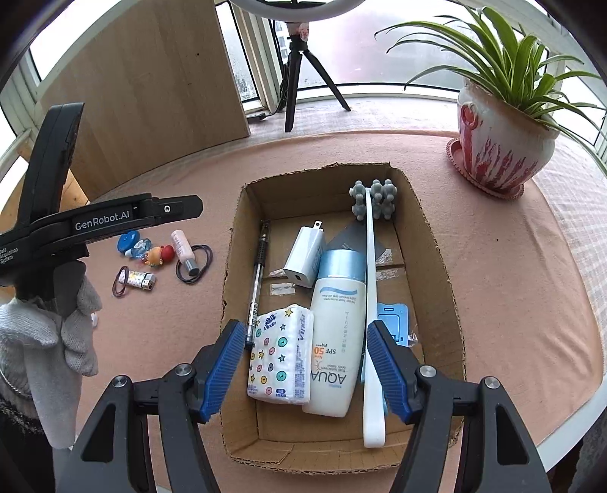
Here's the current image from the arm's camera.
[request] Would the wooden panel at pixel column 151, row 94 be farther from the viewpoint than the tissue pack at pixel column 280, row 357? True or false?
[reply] true
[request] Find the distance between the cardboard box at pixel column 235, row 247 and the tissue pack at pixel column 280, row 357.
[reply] Around 10.3 cm.
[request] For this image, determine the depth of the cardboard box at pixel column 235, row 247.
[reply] Depth: 20.2 cm.
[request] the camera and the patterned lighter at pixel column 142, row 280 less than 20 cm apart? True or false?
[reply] false
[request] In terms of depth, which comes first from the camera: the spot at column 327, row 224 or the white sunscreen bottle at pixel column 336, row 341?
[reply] The white sunscreen bottle at pixel column 336, row 341 is the nearer one.
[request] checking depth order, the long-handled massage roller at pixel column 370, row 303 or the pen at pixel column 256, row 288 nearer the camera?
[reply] The long-handled massage roller is closer to the camera.
